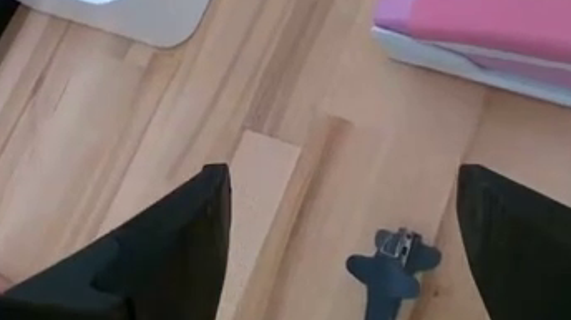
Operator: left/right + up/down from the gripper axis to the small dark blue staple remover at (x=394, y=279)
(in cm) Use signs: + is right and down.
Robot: 3.4, 11.2
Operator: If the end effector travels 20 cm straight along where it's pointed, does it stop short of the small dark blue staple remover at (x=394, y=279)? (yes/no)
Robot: No
